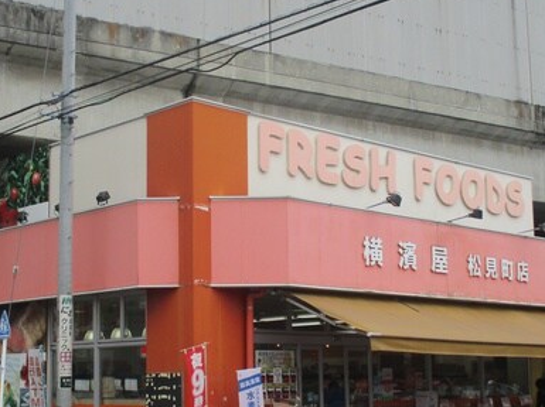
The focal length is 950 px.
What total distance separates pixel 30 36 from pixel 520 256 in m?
12.4

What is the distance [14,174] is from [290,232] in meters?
7.87

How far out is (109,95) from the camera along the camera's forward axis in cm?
2238

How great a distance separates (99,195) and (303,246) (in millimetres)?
4120

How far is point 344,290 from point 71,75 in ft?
21.2

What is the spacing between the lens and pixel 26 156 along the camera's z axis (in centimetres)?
2161

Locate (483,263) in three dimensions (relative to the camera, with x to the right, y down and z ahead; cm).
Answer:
(471, 135, 2161)

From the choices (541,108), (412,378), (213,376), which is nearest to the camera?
(213,376)

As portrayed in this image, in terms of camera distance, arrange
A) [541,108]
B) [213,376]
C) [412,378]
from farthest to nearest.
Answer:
1. [541,108]
2. [412,378]
3. [213,376]

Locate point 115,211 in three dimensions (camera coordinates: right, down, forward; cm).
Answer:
(-293, 14, 1761)

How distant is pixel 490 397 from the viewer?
22.8 m

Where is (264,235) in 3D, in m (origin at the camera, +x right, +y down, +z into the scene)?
(-0.15, 0.57, 17.14)

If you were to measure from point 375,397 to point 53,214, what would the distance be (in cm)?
788

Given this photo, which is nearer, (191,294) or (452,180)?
(191,294)

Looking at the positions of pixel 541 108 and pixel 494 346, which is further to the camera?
pixel 541 108

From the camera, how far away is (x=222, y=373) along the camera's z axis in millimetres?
16568

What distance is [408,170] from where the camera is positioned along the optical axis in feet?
70.0

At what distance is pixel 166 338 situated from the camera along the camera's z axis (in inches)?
661

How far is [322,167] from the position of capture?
19230 mm

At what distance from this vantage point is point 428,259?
66.2ft

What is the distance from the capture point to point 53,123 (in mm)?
21579

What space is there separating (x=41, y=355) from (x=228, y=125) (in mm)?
6254
